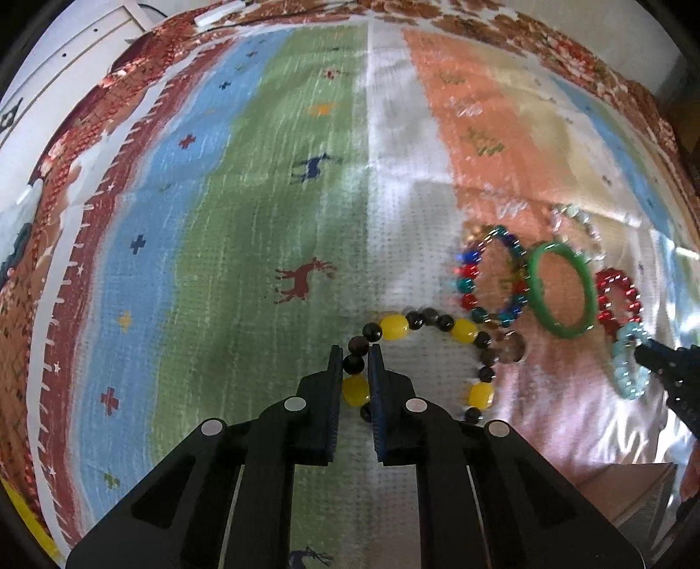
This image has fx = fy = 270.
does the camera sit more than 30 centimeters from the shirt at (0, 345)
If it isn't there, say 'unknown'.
unknown
Please tell me whether the surface at (420, 179) or the surface at (177, 337) is farther from the camera.
The surface at (420, 179).
Distance from camera to the woven striped spread at (271, 184): does it exceed 9.7 centimeters? If it isn't there, say 'unknown'.
Yes.
